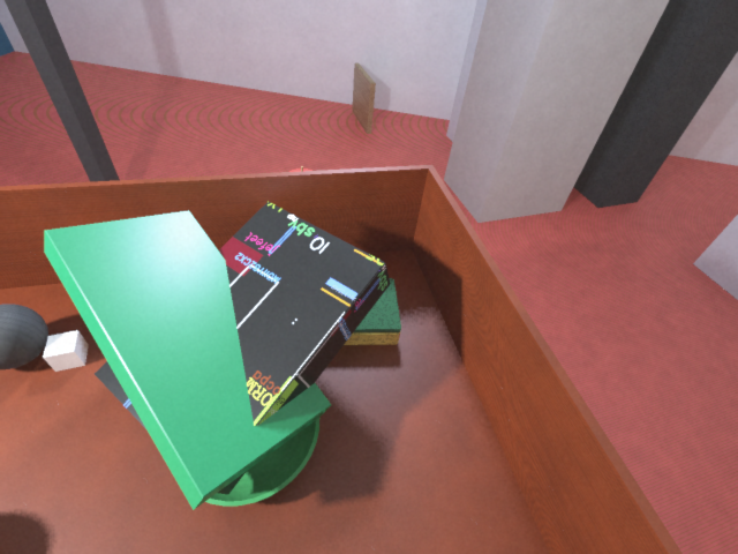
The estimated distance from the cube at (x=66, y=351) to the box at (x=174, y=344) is 15.0 cm.
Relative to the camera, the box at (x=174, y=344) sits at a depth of 27.8 cm.
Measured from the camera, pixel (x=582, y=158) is 192.2 cm away.
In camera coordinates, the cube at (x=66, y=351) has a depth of 35.0 cm.
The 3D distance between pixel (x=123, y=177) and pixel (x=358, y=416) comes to 219.3 cm.
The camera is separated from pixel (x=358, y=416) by 35.5 cm.
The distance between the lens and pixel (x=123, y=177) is 204.9 cm.
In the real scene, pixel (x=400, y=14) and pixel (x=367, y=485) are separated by 279.4 cm, point to point.
